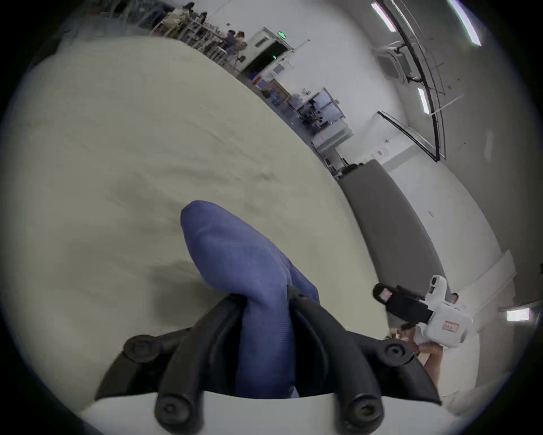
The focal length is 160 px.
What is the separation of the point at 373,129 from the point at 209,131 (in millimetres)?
9174

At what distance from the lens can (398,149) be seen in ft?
19.580

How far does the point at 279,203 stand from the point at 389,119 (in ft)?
26.956

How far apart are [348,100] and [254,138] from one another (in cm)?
784.4

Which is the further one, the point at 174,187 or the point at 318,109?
the point at 318,109

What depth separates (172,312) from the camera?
0.121m

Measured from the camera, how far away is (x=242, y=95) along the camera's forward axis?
676 millimetres

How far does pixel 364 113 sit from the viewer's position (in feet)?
18.968

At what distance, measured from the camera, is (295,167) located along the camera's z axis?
0.643 meters

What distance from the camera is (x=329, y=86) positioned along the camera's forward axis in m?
5.005

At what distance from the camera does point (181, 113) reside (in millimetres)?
257

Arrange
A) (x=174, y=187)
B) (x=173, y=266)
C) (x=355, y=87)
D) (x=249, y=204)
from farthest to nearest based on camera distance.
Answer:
(x=355, y=87), (x=249, y=204), (x=174, y=187), (x=173, y=266)

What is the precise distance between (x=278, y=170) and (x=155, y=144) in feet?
1.171

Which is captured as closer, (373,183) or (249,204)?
(249,204)

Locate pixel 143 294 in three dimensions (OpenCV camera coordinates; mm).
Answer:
(-121, 72, 109)

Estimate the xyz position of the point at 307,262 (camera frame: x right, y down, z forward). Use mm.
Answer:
(82, 100, 353)

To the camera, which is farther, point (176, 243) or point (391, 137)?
point (391, 137)

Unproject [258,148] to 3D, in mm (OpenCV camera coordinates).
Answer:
(-39, -208, 452)

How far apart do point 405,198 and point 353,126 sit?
24.372ft

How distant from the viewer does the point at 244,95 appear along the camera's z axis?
69.6 centimetres

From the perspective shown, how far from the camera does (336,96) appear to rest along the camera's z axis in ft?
17.448

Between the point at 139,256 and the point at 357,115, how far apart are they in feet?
28.402

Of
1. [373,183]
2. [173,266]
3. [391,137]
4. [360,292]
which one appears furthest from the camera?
[391,137]
